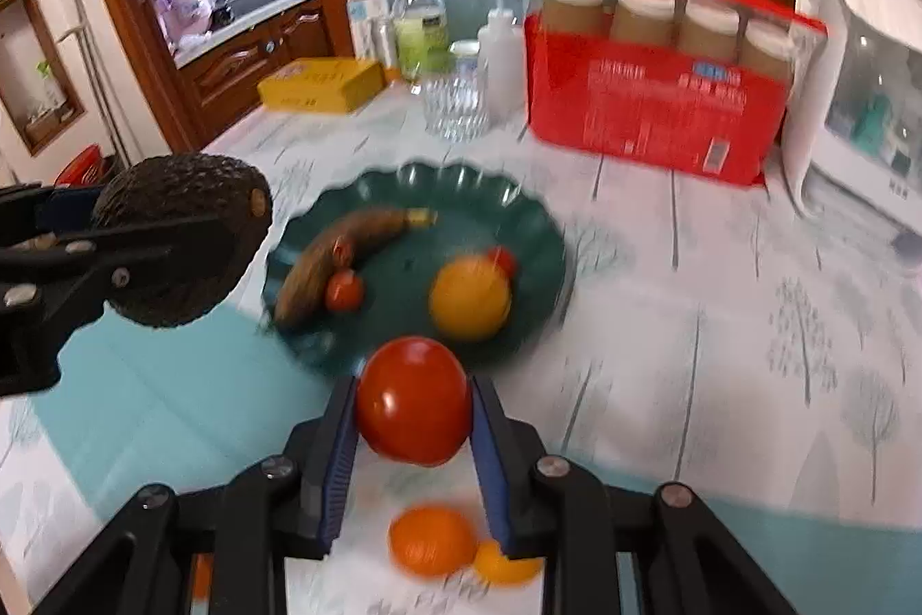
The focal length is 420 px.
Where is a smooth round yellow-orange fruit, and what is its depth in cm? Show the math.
Pixel: (470, 296)
Edge pixels: (469, 255), (469, 342)
Apparent size = 342 − 255 = 87 px
Physical size ≈ 5.8 cm
Depth = focal length × physical size / apparent size = 420 × 5.8 / 87 = 28.0 cm
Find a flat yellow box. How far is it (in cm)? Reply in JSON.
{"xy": [323, 83], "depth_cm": 54.8}
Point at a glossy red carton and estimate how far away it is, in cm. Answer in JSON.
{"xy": [652, 114], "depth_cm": 34.9}
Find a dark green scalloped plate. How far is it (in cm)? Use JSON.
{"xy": [522, 210], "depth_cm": 35.2}
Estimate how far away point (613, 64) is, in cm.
32.5
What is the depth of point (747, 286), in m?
0.284
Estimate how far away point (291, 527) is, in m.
0.067
